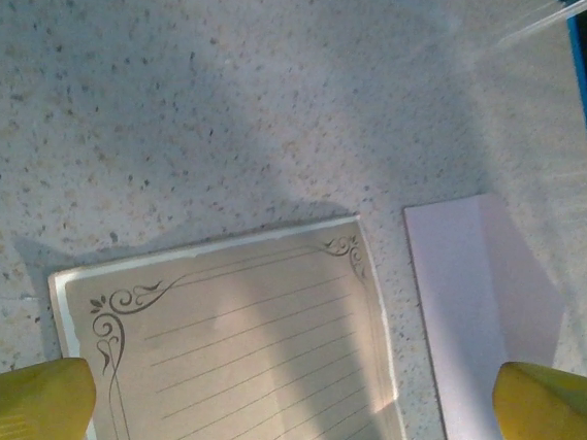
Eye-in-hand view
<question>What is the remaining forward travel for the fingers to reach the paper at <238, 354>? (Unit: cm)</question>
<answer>8.7 cm</answer>
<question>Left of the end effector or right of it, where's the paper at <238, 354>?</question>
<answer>left</answer>
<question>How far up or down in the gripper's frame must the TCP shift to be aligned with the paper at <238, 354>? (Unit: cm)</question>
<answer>7.5 cm down</answer>
